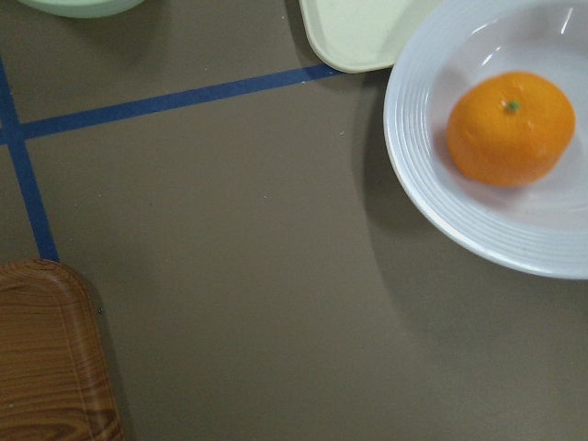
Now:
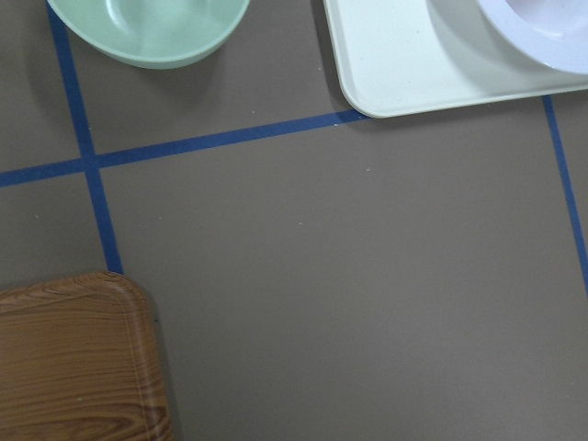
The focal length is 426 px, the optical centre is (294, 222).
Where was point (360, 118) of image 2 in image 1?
[331, 73]
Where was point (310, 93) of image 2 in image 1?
[272, 46]
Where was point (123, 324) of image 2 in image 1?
[58, 319]
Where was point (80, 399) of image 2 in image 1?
[12, 405]
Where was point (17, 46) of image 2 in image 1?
out of view
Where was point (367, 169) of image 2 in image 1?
[341, 133]
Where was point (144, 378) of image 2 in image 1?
[86, 379]
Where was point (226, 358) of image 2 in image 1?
[183, 353]
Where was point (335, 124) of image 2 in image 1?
[303, 81]
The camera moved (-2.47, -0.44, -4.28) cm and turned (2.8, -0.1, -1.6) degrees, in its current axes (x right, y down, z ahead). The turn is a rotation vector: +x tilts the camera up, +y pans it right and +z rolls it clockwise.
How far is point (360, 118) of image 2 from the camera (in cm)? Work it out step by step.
Match in image 1: (331, 73)
Lens distortion: small
Corrected for the turn = (331, 73) rotated by (-2.8, 0.1, 1.6) degrees = (335, 97)
Parallax in x = 335 - 360 = -25 px
Pixels from centre = 335 - 294 = 41 px
Depth = (focal length · move right - pixels from centre · move ahead) / parallax = (426 · (-2.47) - 41 · (-4.28)) / (-25) = (-1052.22 - (-175.48)) / (-25) = -876.74 / (-25) = 35.1 cm
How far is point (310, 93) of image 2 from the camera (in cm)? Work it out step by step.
Match in image 1: (272, 46)
Lens distortion: small
Corrected for the turn = (272, 46) rotated by (-2.8, 0.1, 1.6) degrees = (278, 69)
Parallax in x = 278 - 310 = -32 px
Pixels from centre = 278 - 294 = -16 px
Depth = (focal length · move right - pixels from centre · move ahead) / parallax = (426 · (-2.47) - (-16) · (-4.28)) / (-32) = (-1052.22 - 68.48) / (-32) = -1120.7 / (-32) = 35.0 cm
